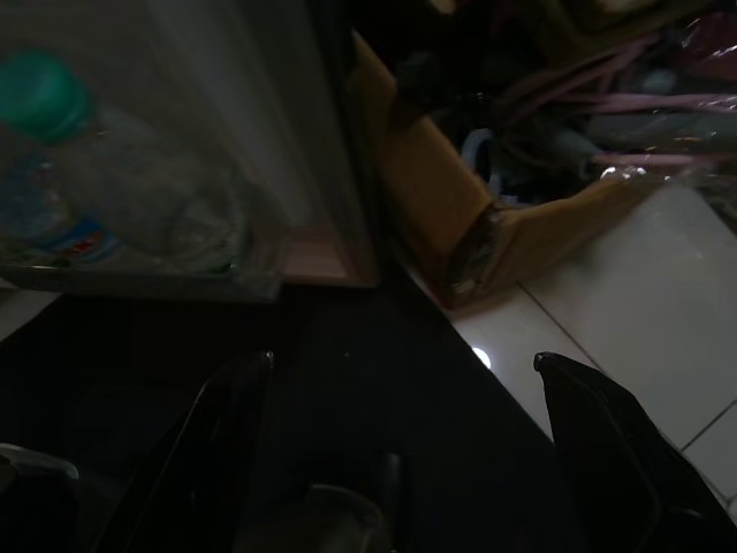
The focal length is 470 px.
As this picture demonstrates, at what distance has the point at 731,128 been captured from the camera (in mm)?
296

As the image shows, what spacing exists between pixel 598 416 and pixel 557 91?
0.326 metres

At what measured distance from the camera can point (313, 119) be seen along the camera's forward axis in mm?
245

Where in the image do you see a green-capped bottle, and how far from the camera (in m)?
(46, 97), 0.141 m

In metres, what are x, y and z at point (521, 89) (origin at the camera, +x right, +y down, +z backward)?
(0.118, -0.141, -0.358)

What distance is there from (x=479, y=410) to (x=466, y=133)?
386 millimetres

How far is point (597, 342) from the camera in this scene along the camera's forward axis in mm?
635

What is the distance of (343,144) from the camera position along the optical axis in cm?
27.7

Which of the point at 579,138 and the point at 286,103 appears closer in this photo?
the point at 286,103

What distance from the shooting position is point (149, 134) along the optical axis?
18.5cm

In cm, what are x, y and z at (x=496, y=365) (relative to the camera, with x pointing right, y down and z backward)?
(17.5, 12.9, -63.4)

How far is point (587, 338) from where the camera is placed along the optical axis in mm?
637

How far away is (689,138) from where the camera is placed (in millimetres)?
312

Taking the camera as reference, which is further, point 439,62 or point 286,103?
point 439,62

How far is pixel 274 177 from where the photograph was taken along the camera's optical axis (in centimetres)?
26.0

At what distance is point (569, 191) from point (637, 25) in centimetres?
15.5

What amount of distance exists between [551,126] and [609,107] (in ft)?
0.143

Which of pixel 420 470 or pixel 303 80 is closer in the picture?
pixel 303 80
